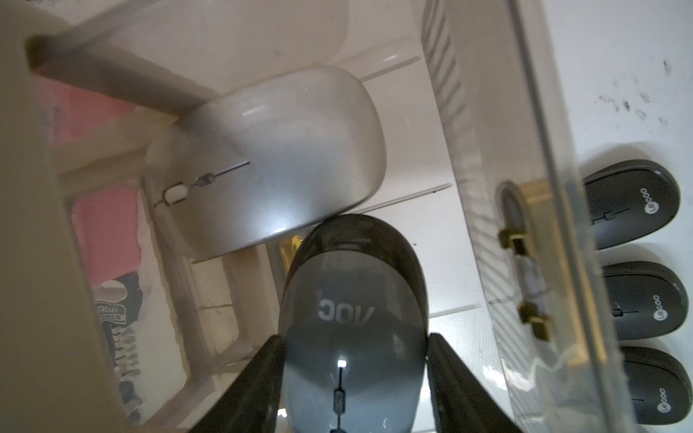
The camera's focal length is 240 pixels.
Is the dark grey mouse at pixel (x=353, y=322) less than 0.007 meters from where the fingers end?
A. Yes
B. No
B
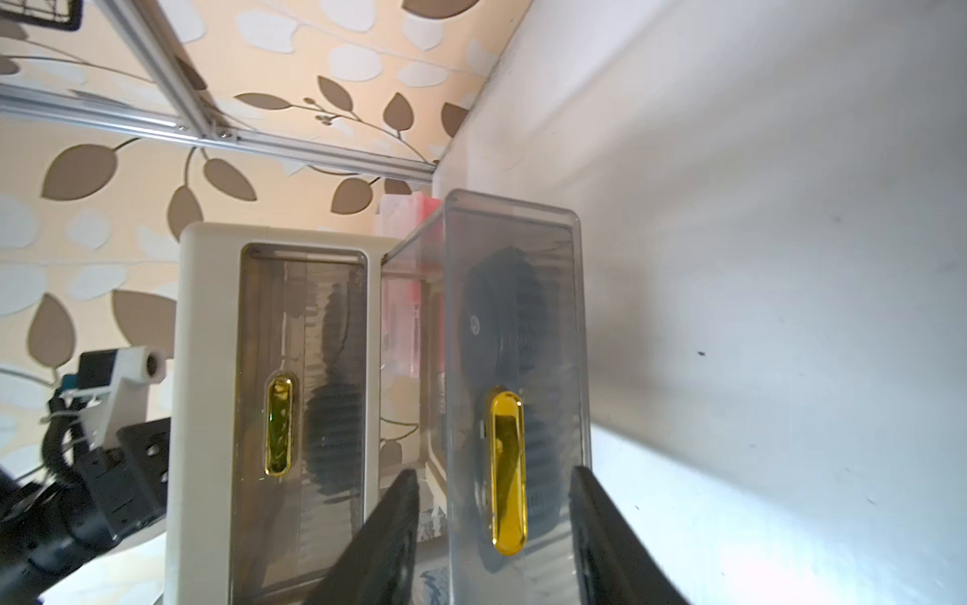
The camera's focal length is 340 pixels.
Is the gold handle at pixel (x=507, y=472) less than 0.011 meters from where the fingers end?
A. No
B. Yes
A
